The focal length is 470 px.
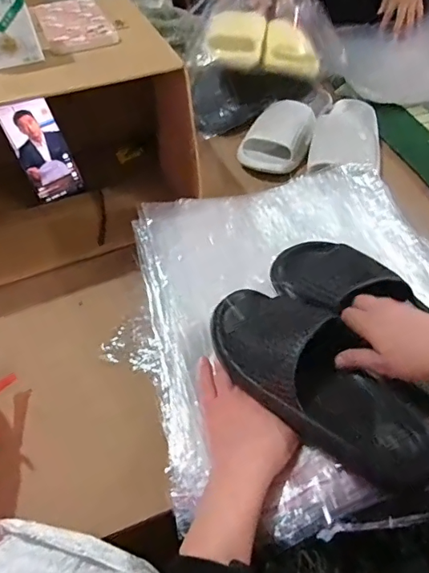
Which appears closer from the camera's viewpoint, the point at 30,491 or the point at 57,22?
the point at 30,491

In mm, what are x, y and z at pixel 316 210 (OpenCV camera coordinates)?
(147, -109, 661)

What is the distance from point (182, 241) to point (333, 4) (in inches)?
39.45

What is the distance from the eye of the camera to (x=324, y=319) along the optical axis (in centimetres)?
47.2

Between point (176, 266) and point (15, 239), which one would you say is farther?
point (15, 239)

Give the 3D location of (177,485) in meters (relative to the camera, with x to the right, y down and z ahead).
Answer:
(-0.033, 0.193, 0.476)

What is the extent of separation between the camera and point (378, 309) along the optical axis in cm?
46.0

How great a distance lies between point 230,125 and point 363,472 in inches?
26.55

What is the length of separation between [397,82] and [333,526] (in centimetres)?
83.4

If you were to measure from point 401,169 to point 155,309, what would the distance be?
0.510m

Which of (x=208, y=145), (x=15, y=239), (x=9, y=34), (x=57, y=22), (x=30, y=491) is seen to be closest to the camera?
(x=30, y=491)

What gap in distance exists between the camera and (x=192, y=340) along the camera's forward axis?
555 mm

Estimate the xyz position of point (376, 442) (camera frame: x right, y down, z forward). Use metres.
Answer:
(0.156, 0.148, 0.443)

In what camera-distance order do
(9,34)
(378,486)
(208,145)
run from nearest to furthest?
(378,486)
(9,34)
(208,145)

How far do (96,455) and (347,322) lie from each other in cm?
29.8

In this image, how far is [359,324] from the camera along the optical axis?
1.501 ft

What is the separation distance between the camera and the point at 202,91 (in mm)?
883

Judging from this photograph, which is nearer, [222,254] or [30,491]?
[30,491]

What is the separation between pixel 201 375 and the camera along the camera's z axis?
527mm

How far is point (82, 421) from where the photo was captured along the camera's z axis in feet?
1.789

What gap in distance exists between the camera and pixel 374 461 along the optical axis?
0.436m

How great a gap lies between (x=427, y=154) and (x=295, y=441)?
60.4 centimetres

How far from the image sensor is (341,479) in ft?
1.447
